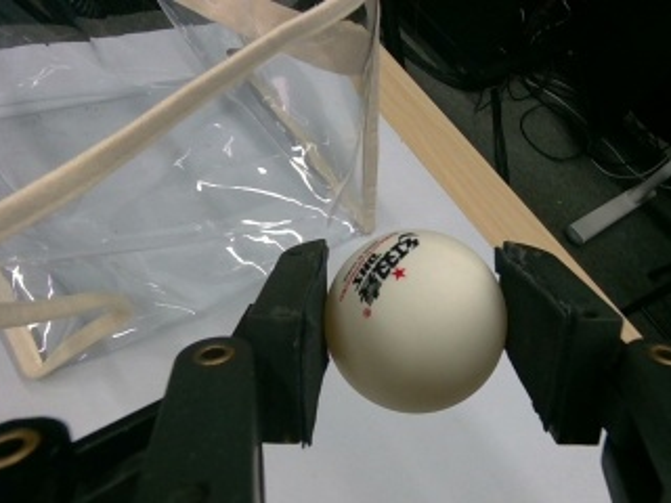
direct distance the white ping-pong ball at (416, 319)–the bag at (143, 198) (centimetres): 31
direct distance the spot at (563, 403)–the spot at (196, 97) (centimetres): 15
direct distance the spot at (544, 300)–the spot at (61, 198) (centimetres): 14
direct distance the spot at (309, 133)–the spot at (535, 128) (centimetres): 141
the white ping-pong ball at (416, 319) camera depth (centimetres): 8
